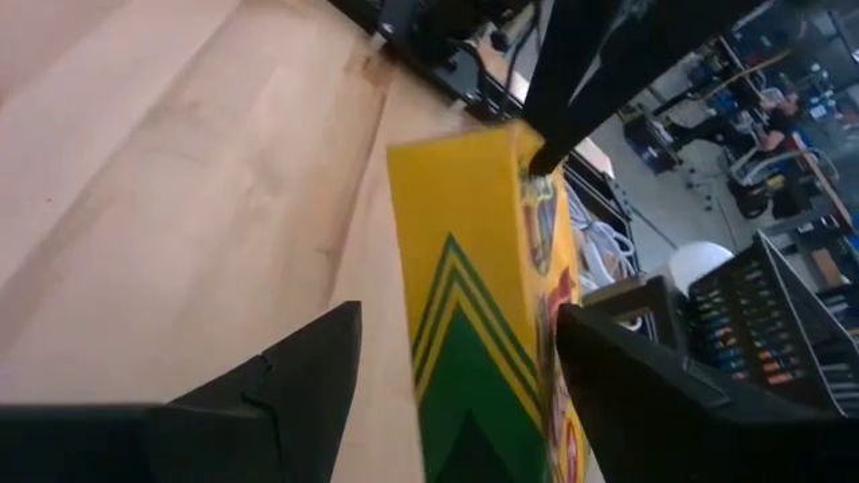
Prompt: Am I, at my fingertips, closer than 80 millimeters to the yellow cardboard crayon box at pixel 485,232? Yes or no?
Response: yes

